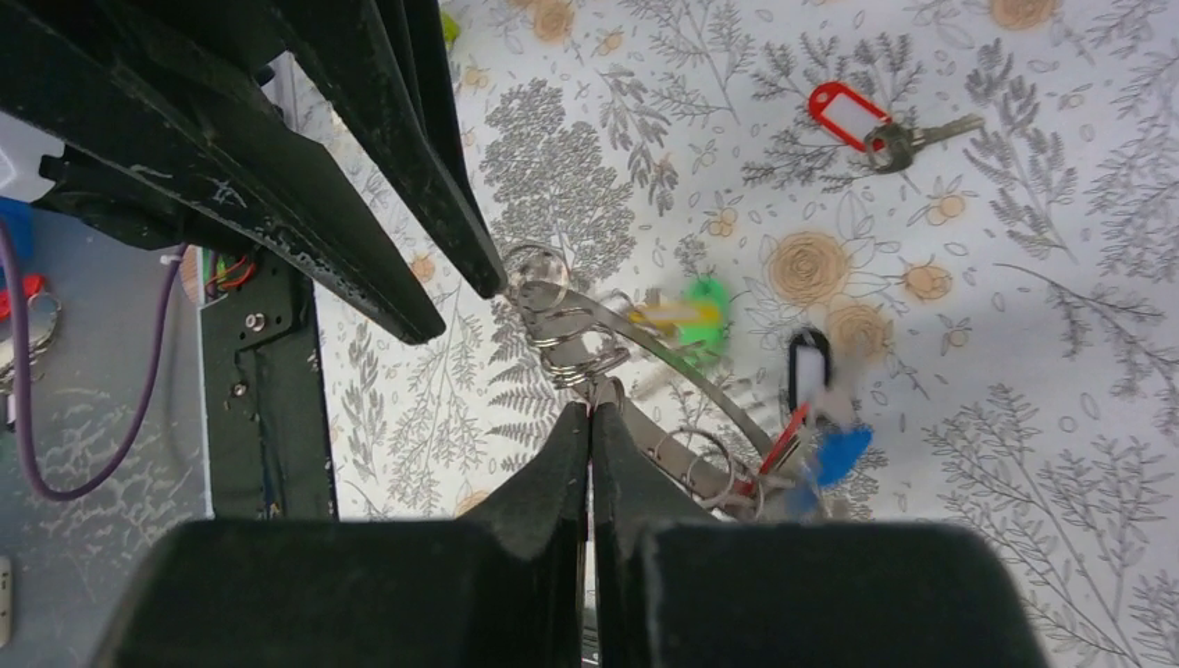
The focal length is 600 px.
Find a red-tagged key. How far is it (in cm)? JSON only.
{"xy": [841, 107], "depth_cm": 31.2}
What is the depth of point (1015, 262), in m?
0.27
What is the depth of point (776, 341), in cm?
31.0
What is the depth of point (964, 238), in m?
0.28
